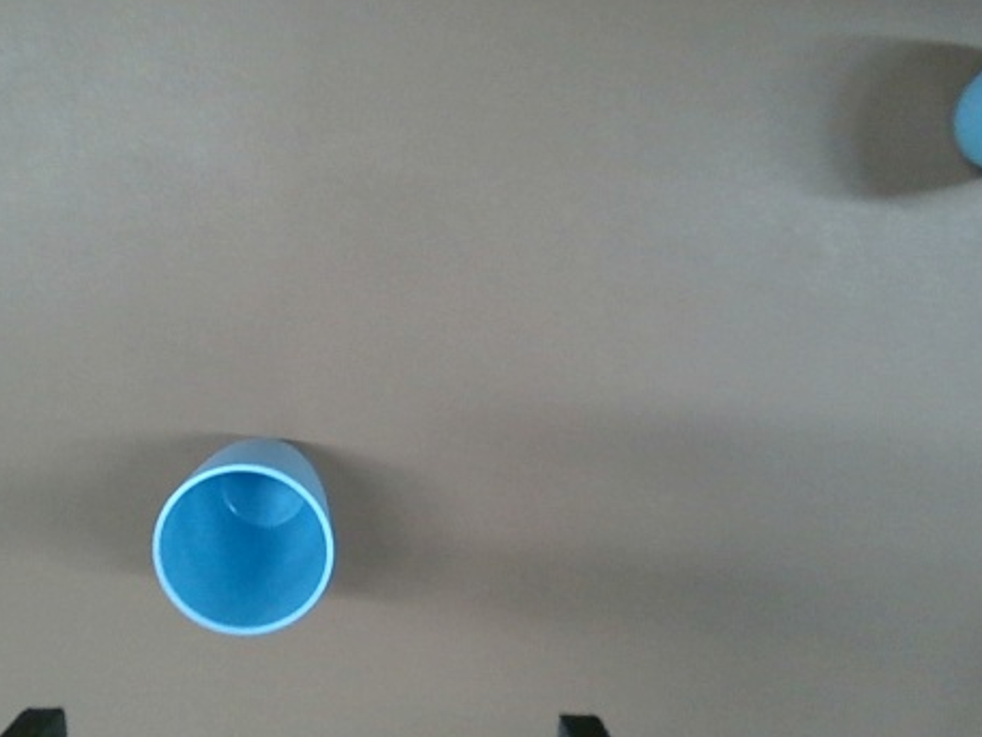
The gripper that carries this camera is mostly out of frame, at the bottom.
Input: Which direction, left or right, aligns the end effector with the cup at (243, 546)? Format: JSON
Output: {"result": "left"}
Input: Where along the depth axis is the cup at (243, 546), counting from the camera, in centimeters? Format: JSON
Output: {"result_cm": 44.8}
